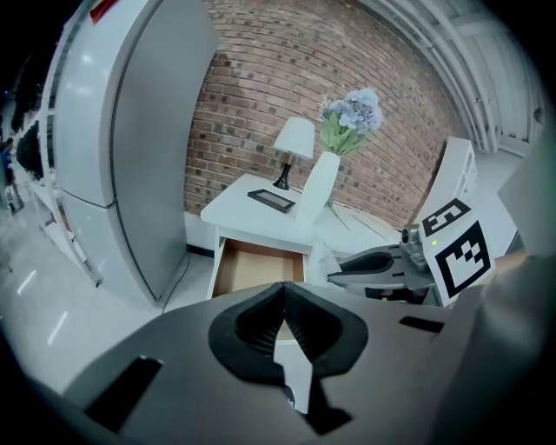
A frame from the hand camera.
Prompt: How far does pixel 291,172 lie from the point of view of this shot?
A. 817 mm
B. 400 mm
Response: A

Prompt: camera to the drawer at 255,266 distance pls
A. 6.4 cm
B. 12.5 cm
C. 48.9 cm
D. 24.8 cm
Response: C

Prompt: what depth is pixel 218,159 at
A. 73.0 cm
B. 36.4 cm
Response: A

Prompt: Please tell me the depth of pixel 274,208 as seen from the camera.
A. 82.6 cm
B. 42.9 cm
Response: B

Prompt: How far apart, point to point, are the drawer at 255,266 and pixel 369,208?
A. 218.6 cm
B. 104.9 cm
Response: B

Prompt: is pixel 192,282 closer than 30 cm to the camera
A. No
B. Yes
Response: A

